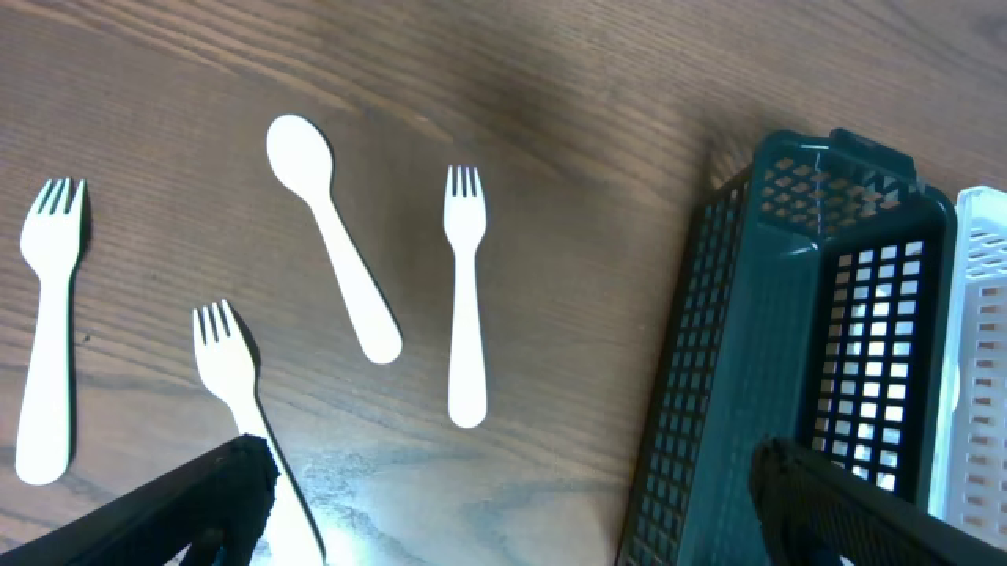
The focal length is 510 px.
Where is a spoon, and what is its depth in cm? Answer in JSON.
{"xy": [299, 150], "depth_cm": 30.6}
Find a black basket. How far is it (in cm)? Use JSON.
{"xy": [806, 345], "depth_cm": 34.8}
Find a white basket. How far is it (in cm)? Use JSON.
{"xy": [970, 448], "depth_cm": 35.0}
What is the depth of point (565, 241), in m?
0.33
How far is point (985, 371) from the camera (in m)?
0.36
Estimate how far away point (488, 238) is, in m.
0.32
